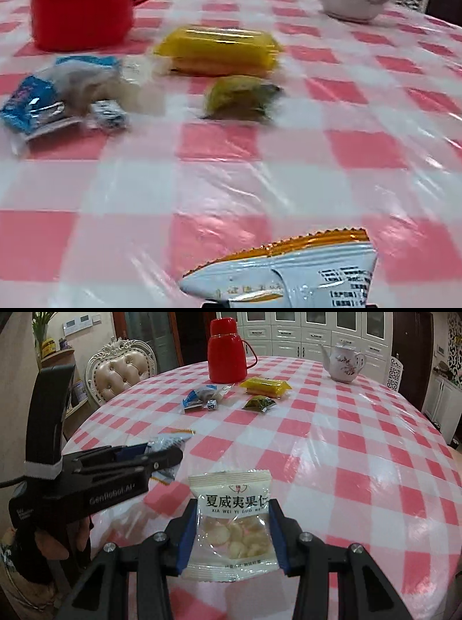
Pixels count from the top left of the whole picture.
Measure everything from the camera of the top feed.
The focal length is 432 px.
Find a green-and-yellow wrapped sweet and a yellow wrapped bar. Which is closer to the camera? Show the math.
Green-and-yellow wrapped sweet: pixel (239, 96), depth ≈ 33.3 cm
Yellow wrapped bar: pixel (220, 50), depth ≈ 39.2 cm
Depths: 33.3 < 39.2
Closer to the camera: green-and-yellow wrapped sweet
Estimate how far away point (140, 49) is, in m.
0.46
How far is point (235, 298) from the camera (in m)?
0.11
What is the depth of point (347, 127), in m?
0.36
